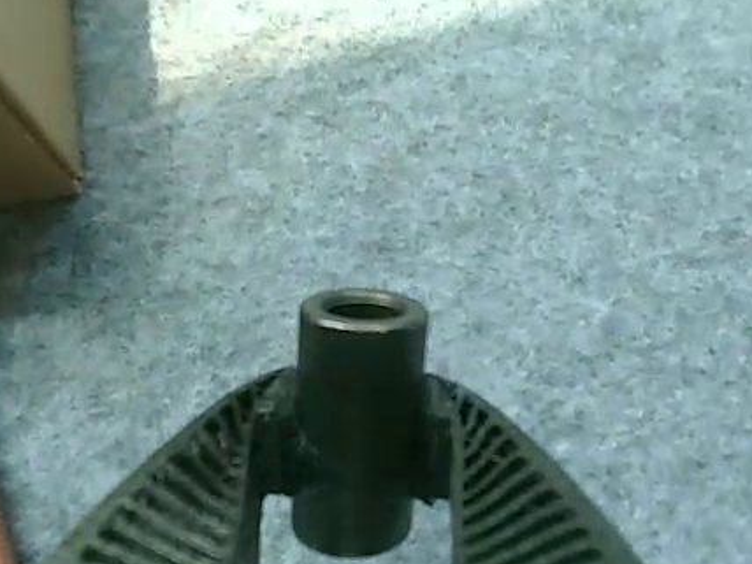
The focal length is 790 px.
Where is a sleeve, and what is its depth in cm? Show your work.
Position in the image: (362, 348)
Endpoints: (366, 289), (366, 556)
Span in the image = 556 − 289 = 267 px
Actual span ≈ 3.8 cm
Distance = focal length × actual span ÷ span in the image = 790 × 3.8 ÷ 267 = 11.2 cm
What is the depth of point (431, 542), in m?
0.15
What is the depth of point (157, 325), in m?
0.17
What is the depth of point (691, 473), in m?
0.16
